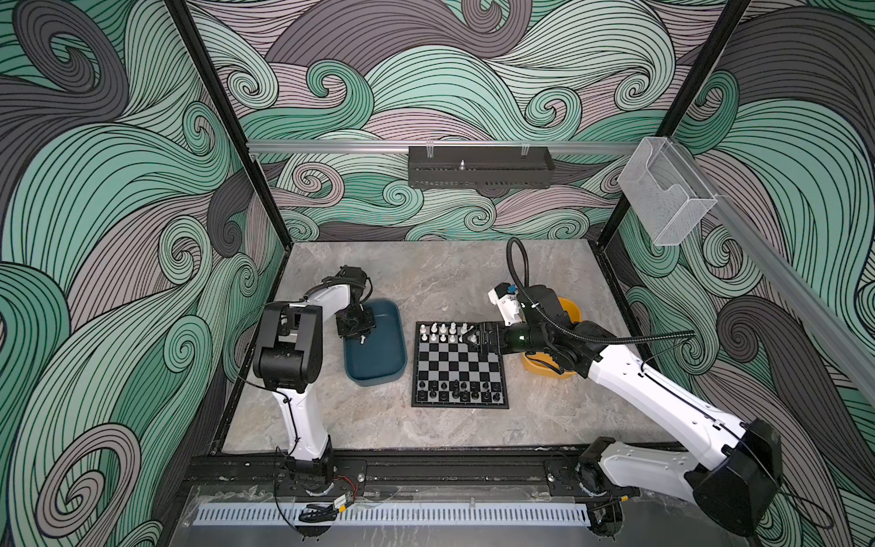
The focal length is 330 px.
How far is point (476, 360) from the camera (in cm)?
92.3
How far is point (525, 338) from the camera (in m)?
0.637
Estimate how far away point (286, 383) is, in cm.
55.4
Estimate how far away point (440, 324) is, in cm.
96.4
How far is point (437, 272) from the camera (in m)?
1.165
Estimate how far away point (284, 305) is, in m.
0.557
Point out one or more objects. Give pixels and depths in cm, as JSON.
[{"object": "black chess pieces group", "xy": [460, 390], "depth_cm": 86.1}]
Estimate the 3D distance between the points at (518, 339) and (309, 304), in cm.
39.5
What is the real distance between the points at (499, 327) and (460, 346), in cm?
30.3
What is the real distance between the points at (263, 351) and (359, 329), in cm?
37.1
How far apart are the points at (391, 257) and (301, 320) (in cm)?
69.1
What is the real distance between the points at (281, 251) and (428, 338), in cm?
68.5
